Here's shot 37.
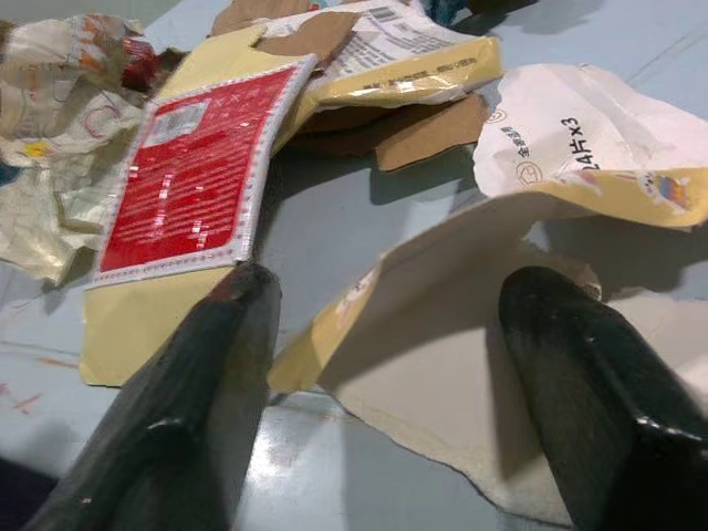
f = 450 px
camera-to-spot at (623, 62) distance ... 16.7cm.
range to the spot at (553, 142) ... 12.6cm.
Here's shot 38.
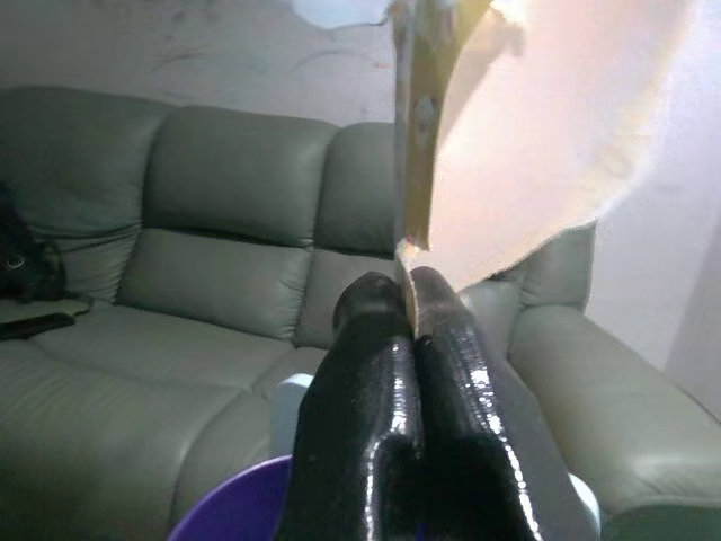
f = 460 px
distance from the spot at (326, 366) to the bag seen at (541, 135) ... 10.6cm.
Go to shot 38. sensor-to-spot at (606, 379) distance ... 80.2cm.
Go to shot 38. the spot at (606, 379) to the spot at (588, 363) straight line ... 4.4cm.
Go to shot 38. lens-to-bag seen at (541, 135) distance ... 13.6cm.
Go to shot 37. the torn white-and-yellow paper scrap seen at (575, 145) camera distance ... 12.3cm.
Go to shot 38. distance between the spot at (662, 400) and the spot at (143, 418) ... 87.8cm.
